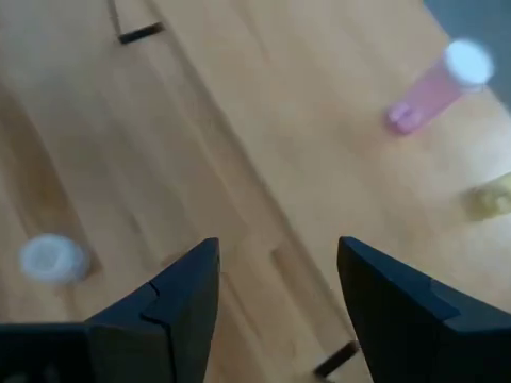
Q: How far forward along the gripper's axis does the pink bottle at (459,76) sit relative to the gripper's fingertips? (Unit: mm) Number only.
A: 88
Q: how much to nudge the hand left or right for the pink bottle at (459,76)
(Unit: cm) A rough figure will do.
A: 9 to the right
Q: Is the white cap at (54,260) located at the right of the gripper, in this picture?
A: No
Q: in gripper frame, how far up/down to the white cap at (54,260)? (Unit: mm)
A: 75 down
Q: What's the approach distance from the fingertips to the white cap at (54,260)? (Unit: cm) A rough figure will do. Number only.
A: 12
